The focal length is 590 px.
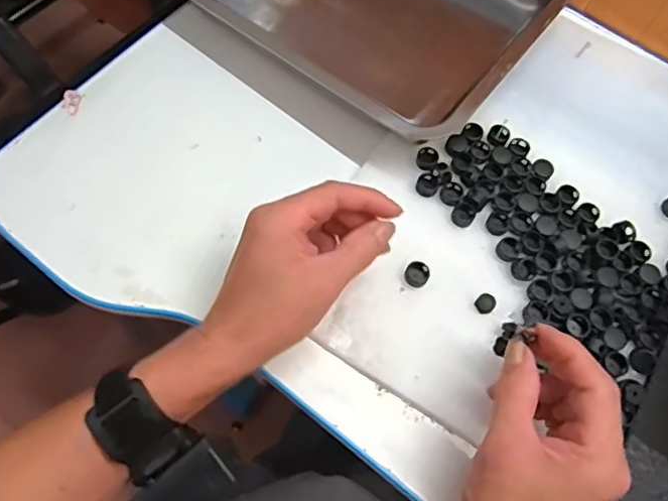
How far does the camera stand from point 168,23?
0.522 metres

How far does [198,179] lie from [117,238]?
0.075 meters

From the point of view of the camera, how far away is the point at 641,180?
1.567ft

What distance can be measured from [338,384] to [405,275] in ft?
0.297

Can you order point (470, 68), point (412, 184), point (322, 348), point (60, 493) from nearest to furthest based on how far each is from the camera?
point (60, 493) < point (322, 348) < point (412, 184) < point (470, 68)

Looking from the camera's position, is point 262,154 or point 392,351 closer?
point 392,351

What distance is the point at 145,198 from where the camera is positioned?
454 mm

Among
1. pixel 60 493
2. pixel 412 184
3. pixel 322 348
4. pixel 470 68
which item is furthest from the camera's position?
pixel 470 68

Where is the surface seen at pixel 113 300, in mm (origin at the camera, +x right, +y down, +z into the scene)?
(-157, 35, 426)

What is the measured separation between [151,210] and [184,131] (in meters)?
0.075

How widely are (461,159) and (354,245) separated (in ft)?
0.501

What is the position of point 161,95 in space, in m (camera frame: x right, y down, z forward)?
(-0.144, -0.131, 0.492)

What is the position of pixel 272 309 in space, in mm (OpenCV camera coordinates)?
(-35, 33, 342)

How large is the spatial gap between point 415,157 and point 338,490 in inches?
9.83

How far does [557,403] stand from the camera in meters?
0.364

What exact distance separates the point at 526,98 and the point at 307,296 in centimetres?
28.0

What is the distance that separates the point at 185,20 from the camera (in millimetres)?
525

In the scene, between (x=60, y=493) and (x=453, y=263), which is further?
(x=453, y=263)

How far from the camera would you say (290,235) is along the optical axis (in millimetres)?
345

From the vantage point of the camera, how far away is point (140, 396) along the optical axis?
1.107 ft

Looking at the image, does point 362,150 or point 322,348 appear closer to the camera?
point 322,348

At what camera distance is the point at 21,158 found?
465 millimetres

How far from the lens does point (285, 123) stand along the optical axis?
0.492 meters
